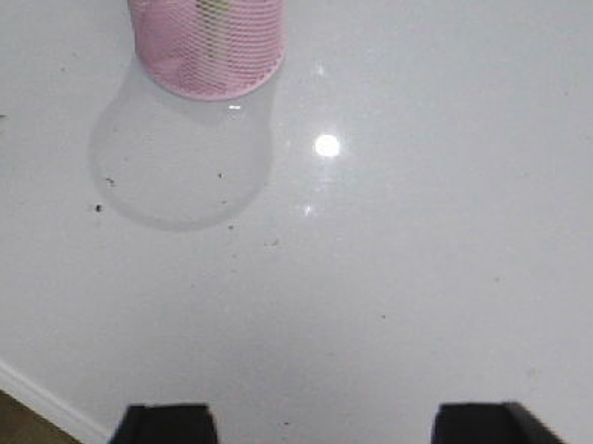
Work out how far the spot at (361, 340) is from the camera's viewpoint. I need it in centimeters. 34.3 centimeters
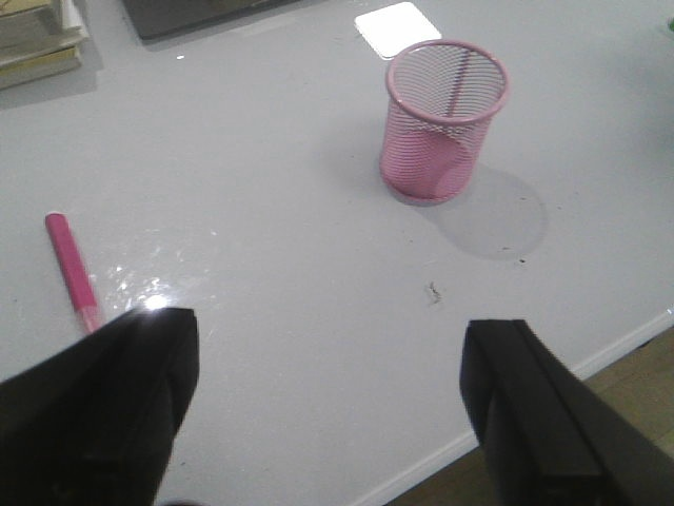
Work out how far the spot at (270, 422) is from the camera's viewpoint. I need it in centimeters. 33.7 centimeters
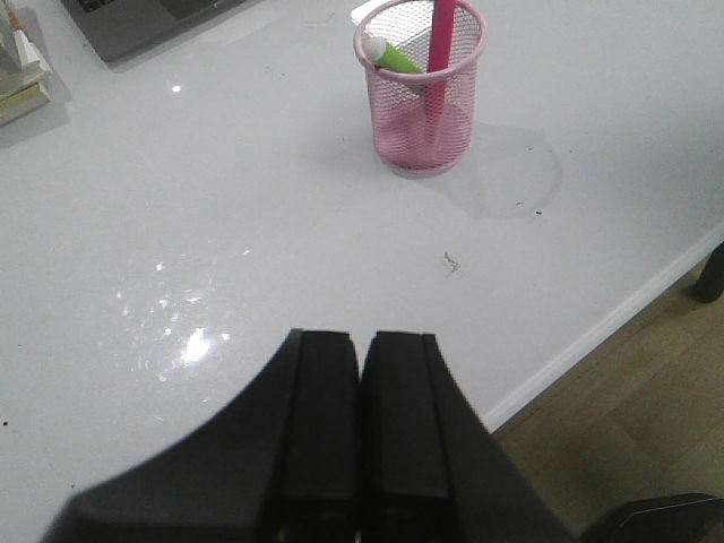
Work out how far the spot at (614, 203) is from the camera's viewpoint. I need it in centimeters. 39.9 centimeters
